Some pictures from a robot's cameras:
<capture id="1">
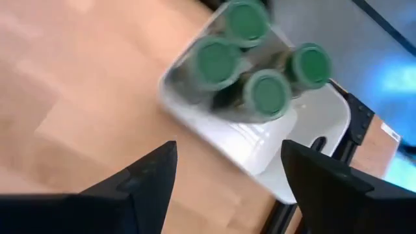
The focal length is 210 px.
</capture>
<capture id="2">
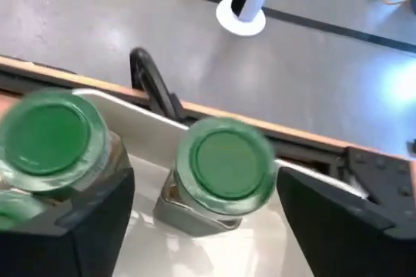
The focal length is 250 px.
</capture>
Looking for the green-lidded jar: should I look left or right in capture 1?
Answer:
right
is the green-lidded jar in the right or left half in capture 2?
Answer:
left
